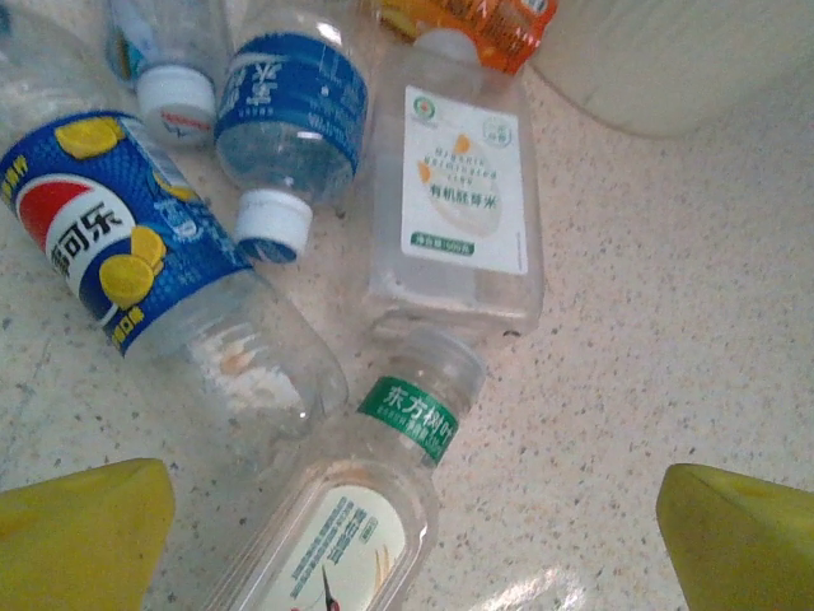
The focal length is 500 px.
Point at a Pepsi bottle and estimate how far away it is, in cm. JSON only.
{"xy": [129, 242], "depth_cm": 16.4}
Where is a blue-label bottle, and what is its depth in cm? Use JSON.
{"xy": [286, 121], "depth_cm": 19.4}
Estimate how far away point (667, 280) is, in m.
0.324
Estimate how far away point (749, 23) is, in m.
0.251
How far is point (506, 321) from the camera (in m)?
0.215
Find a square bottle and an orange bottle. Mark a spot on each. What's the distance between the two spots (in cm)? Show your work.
Square bottle: pixel (458, 191), depth ≈ 22.4 cm
Orange bottle: pixel (471, 26), depth ≈ 27.1 cm
Gap in the image plane ≈ 10.3 cm
Depth gap = 27.1 - 22.4 = 4.7 cm
Straight-line distance = √(gap in the image plane² + depth gap²) = √(10.3² + 4.7²) = 11.3 cm
